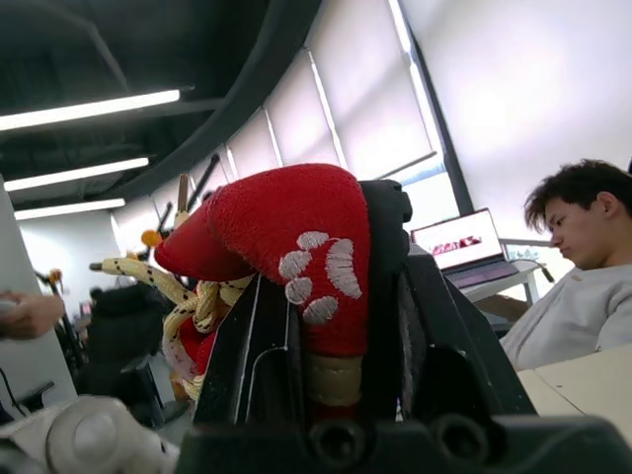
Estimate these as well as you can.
the spot at pixel [206, 237] vs the spot at pixel [557, 346], which is further away
Answer: The spot at pixel [557, 346].
How far is the spot at pixel [324, 361] from where the picture was taken (mm)?
Answer: About 71 millimeters.
What's the distance from my viewpoint to the spot at pixel [409, 415] (mm)?
Answer: About 65 millimeters.
Where along the depth axis is the spot at pixel [275, 239], counting from the camera (mm)?
Answer: About 70 millimeters.
Distance of the spot at pixel [615, 316] from the lens (mm)?
Answer: About 745 millimeters.
What distance is there between the spot at pixel [206, 237] and the spot at pixel [615, 316] (mm)?
Answer: About 911 millimeters.
